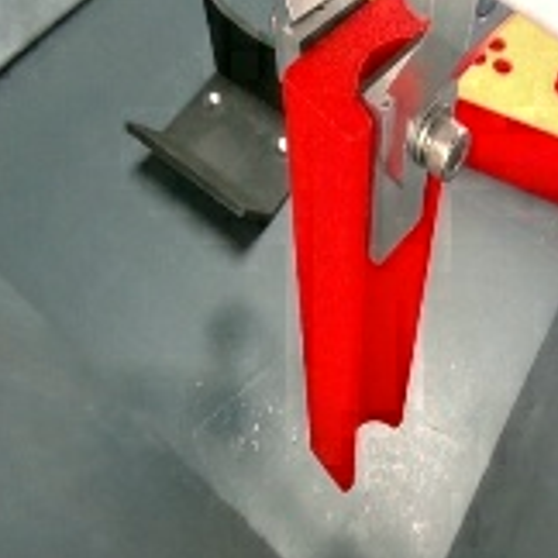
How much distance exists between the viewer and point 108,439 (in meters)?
0.325

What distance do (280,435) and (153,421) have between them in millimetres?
85

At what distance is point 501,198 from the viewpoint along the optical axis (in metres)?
0.409

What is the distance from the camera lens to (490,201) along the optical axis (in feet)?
1.341

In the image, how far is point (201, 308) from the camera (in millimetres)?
396

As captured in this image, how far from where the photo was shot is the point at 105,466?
0.308m

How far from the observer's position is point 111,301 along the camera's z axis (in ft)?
1.337

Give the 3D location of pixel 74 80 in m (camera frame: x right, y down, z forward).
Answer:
(-0.188, -0.138, 0.520)

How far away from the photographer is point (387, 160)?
0.127 metres

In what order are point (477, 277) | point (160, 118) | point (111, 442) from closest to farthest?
point (111, 442), point (477, 277), point (160, 118)

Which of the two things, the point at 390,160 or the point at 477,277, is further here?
the point at 477,277

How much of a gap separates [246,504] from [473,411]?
0.498 feet

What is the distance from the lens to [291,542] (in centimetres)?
31.8

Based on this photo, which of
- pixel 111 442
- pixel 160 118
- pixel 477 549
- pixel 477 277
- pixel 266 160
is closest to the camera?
pixel 477 549

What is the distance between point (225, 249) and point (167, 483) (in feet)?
0.486

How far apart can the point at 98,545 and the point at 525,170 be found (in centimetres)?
34.7

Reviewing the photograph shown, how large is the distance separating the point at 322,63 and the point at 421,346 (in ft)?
0.850

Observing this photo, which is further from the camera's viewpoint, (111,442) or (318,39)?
(111,442)

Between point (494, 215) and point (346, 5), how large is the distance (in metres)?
0.307

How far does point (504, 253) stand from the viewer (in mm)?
387

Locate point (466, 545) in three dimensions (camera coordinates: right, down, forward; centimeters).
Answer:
(10.5, 11.2, 28.8)

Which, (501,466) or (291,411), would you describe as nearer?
(501,466)

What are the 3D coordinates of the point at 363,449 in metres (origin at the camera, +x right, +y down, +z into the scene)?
(0.054, 0.081, 0.335)
